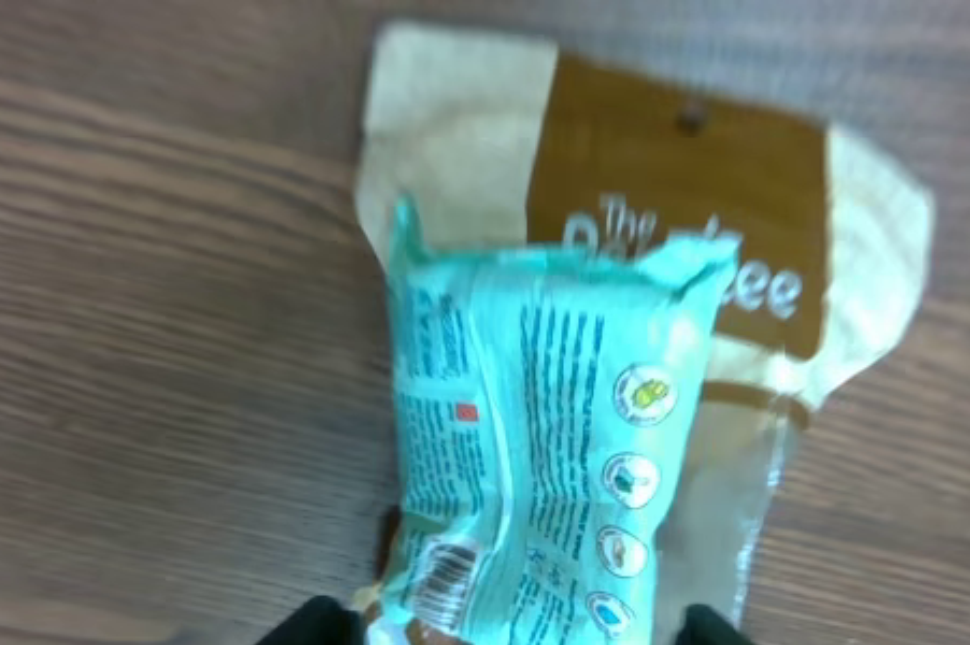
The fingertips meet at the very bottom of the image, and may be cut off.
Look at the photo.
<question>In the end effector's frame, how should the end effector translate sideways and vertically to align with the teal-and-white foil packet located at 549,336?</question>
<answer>It's 0.8 cm to the right and 2.2 cm up in the gripper's frame.</answer>
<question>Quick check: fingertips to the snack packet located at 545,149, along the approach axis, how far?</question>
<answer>Looks like 12.1 cm.</answer>
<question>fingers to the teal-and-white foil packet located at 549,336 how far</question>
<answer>Distance is 5.9 cm.</answer>
